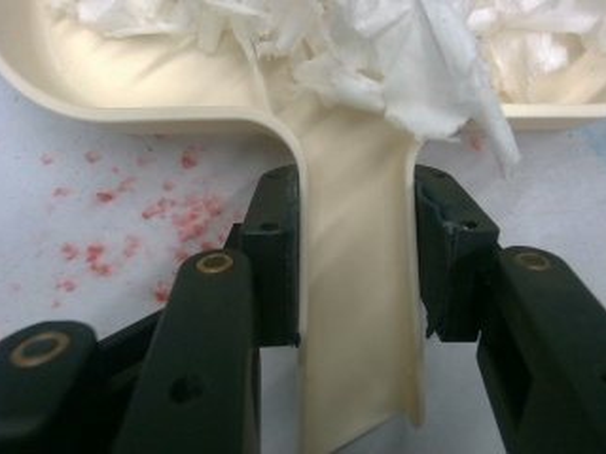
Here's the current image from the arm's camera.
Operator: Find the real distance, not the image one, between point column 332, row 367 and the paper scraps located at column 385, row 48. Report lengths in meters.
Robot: Approximately 0.070 meters.
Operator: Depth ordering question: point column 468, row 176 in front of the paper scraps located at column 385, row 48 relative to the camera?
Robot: No.
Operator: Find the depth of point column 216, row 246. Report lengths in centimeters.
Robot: Close to 11.1 centimeters.
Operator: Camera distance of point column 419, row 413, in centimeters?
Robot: Roughly 9.1 centimeters.
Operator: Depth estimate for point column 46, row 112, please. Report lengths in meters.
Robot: Maybe 0.115 meters.
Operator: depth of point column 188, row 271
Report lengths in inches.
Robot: Around 2.8 inches.
